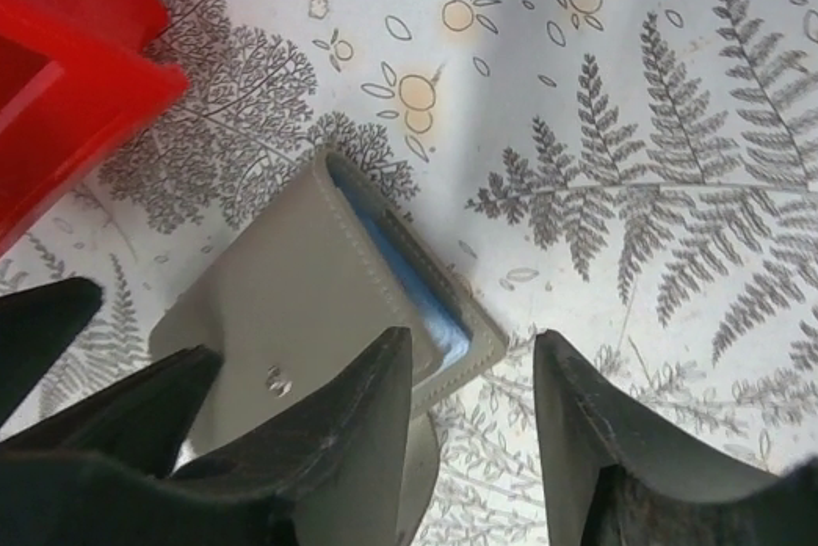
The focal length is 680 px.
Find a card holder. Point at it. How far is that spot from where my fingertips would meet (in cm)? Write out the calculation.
Where the fingertips would meet: pixel (471, 344), depth ~ 14.9 cm
Card holder: pixel (304, 291), depth ~ 19.8 cm
Forward = object depth - fingertip depth = 19.8 - 14.9 = 4.9 cm
Right of the fingertips ~ -4.9 cm
Down from the fingertips ~ -0.9 cm
Distance = sqrt(forward**2 + right**2 + down**2) = sqrt(4.9**2 + (-4.9)**2 + (-0.9)**2) = 7.0 cm
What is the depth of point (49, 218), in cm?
25.1
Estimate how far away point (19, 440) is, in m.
0.160
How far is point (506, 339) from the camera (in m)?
0.210
